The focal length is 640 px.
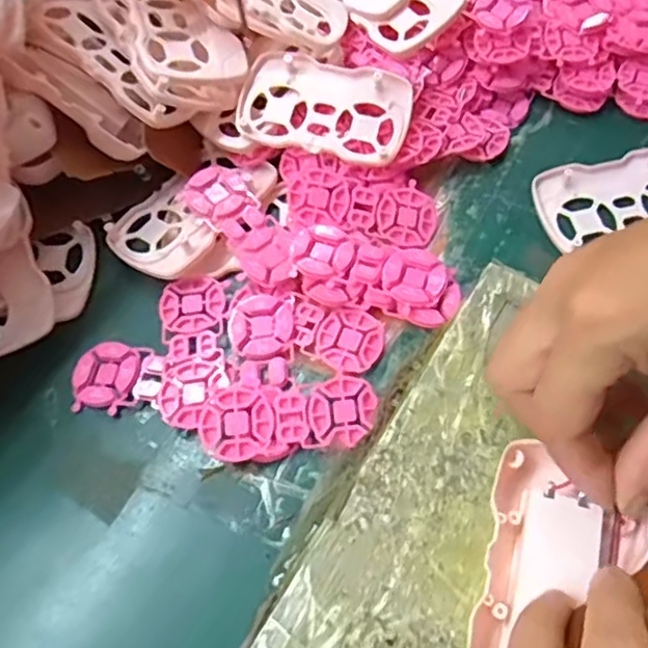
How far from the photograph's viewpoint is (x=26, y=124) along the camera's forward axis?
11.88 inches

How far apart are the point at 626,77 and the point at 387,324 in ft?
0.668

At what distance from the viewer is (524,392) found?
22.0cm

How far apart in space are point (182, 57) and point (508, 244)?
19.2 cm

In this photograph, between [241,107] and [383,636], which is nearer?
[383,636]

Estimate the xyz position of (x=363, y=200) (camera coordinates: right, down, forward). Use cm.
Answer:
(2.1, -6.3, 32.1)

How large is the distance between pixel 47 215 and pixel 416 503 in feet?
0.764

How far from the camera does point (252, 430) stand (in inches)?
10.97

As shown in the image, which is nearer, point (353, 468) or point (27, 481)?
point (353, 468)

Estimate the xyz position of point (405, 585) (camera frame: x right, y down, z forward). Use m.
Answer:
(0.030, 0.092, 0.235)

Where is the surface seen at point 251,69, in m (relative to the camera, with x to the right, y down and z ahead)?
(-0.038, -0.136, 0.332)

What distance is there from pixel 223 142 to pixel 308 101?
0.050m

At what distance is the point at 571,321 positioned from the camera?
0.187m

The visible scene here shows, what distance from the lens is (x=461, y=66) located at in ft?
1.141

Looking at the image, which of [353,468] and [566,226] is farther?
[566,226]

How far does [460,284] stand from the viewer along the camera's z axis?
30.8 centimetres

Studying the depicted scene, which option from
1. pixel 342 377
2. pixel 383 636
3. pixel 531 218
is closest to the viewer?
pixel 383 636

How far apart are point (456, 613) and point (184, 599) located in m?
0.107

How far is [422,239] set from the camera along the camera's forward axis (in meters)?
0.321

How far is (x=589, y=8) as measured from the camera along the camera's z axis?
0.341m

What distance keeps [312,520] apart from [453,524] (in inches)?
2.15

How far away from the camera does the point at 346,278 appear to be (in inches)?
11.81

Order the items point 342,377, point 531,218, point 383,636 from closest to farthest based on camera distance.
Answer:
point 383,636
point 342,377
point 531,218
